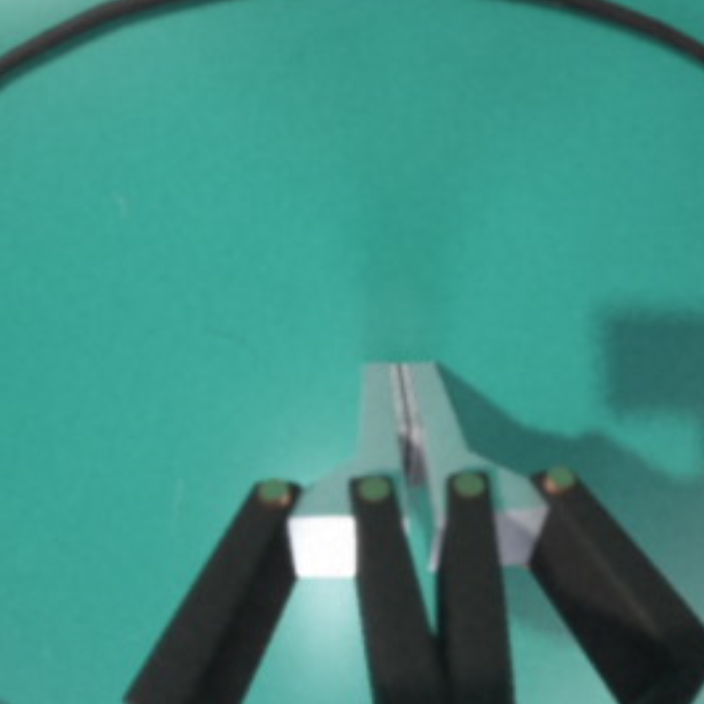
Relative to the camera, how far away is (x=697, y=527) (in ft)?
0.516

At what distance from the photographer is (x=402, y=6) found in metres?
0.072

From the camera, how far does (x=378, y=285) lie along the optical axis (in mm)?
100

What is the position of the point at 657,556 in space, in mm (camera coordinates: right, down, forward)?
(122, 82, 165)

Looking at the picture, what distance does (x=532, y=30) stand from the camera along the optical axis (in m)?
0.074

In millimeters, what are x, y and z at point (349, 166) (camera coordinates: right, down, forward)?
(-1, -33, 87)

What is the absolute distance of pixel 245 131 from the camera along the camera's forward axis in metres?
0.082

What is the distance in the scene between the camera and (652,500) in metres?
0.144

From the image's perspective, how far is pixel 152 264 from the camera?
95 mm

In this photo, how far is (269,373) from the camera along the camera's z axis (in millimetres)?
109

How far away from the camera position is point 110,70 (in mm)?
74
